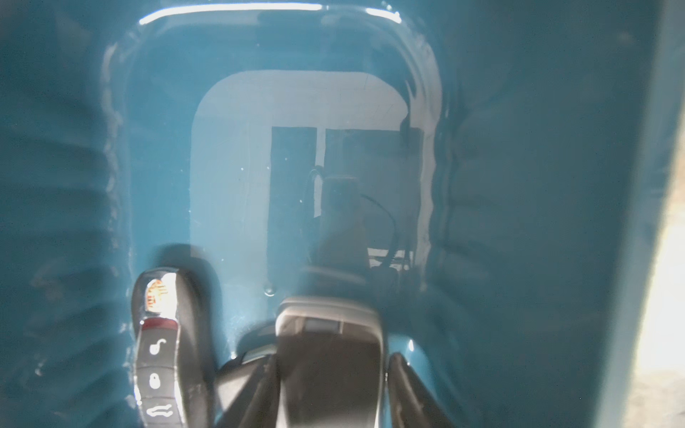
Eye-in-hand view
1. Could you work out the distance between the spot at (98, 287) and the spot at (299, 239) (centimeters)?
I'd say 9.1 cm.
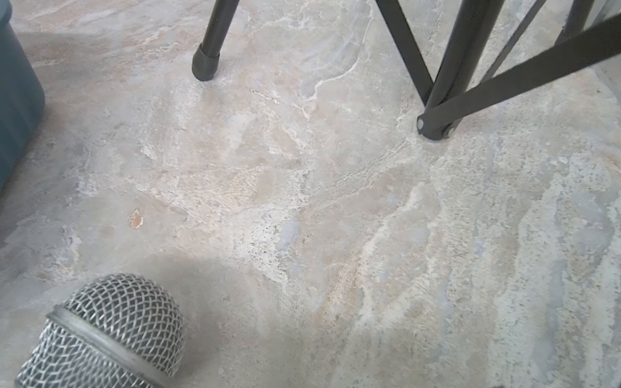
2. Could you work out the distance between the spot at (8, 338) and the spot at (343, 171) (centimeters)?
I'd say 18.8 cm.
